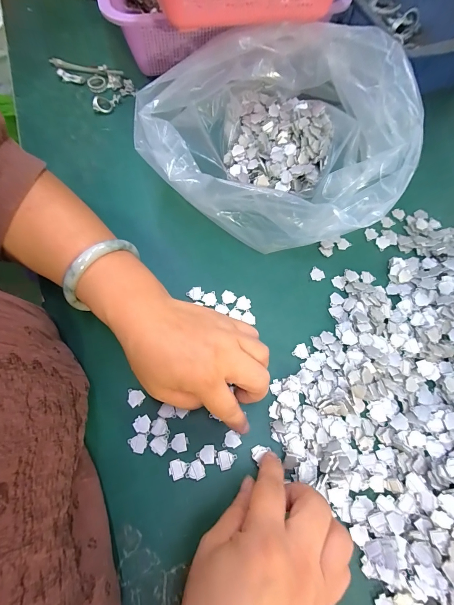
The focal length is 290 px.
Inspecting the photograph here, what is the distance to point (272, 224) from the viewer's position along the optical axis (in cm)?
29.4

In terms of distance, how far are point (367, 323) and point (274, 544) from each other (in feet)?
0.640

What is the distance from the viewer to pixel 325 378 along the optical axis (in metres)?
0.266

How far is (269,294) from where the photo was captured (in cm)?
29.9

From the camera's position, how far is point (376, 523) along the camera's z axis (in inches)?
8.93

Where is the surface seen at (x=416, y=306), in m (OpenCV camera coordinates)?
(0.187, 0.004, 0.292)

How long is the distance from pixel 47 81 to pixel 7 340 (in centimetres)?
39.8

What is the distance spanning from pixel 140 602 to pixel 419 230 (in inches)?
16.67

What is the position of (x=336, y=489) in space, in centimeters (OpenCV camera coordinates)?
(8.8, 15.0, 23.5)

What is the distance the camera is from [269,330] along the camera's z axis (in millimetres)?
288

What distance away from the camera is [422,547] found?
218 millimetres

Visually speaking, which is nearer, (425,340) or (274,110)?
(425,340)

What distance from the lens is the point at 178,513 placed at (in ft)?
0.754

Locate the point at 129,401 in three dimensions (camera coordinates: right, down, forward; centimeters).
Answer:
(-8.5, 8.6, 25.6)

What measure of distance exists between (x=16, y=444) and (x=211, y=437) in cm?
14.2

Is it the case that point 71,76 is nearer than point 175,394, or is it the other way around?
point 175,394

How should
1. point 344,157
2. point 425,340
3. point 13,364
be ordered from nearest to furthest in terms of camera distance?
point 13,364
point 425,340
point 344,157

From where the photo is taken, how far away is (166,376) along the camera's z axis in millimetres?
207

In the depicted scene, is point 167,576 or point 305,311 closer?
point 167,576

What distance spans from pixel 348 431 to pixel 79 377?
22.6 cm

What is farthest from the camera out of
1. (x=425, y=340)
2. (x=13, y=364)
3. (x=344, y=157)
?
(x=344, y=157)

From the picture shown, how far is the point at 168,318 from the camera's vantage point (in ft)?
0.710

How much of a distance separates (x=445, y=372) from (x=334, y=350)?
0.103 metres
